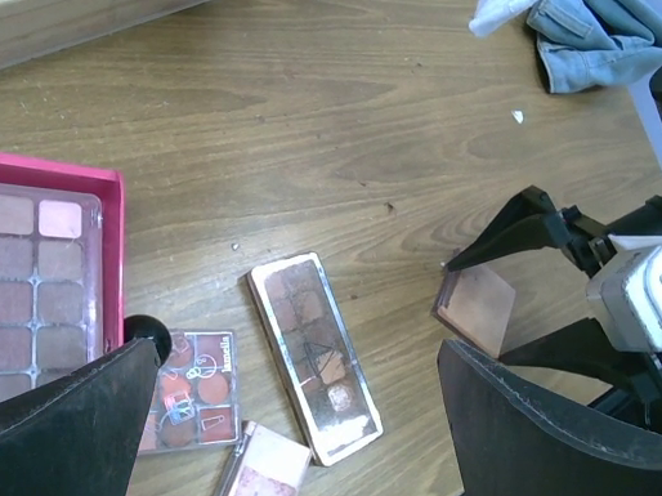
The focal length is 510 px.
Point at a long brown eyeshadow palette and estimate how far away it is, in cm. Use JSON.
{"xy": [316, 354], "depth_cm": 32.0}
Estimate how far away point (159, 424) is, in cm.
26.2
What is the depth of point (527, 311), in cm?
44.9
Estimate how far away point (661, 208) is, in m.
0.31
